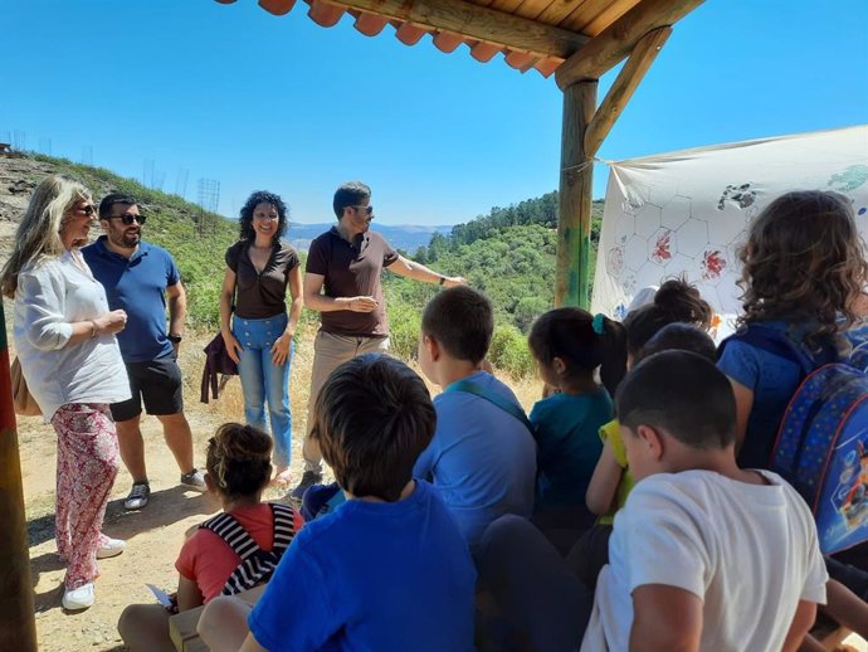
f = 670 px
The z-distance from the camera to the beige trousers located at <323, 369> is 3.9 meters.
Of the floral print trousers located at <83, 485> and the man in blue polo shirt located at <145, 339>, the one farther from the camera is the man in blue polo shirt.
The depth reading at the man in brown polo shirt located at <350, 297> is 3.8 meters.
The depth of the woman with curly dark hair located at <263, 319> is 3.9 meters.
